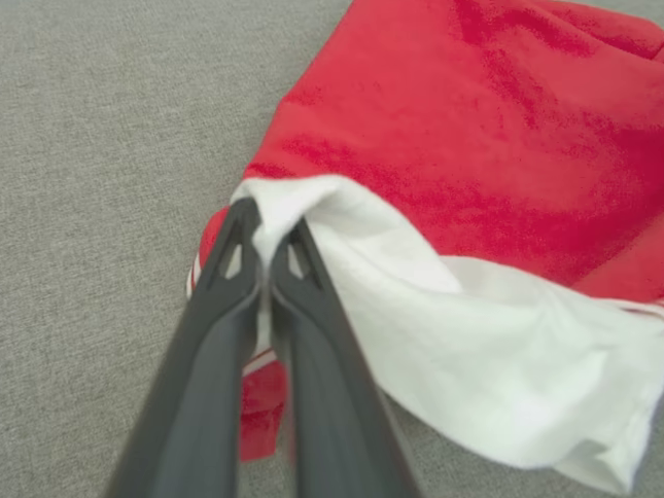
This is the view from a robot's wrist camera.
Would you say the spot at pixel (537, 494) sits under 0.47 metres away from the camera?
yes
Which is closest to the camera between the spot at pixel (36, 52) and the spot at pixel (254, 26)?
Pretty sure it's the spot at pixel (36, 52).
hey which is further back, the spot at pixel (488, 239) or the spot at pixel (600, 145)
The spot at pixel (600, 145), I'd say.
